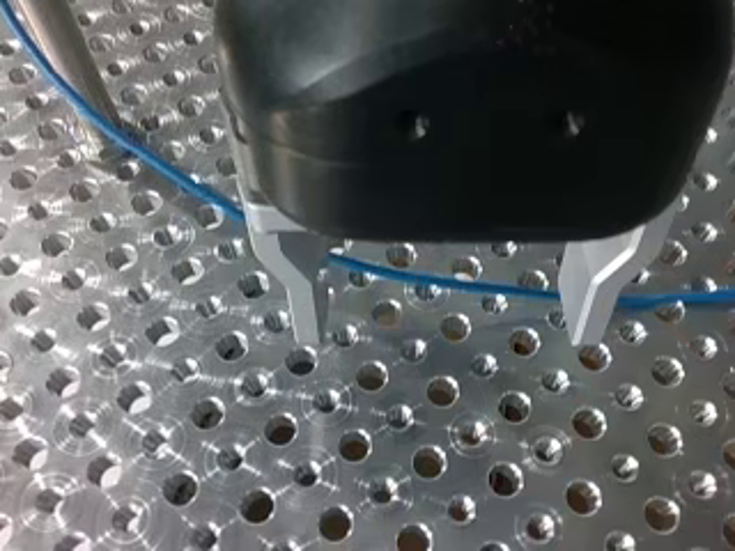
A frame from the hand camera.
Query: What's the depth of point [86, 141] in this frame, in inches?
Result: 8.9 inches
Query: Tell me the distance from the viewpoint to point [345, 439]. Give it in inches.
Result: 7.3 inches
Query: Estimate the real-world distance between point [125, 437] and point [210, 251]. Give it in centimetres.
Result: 5.9 centimetres
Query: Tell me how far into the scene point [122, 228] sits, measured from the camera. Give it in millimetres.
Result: 216 millimetres
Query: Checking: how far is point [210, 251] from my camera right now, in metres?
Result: 0.212 metres
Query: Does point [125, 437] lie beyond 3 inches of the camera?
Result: yes
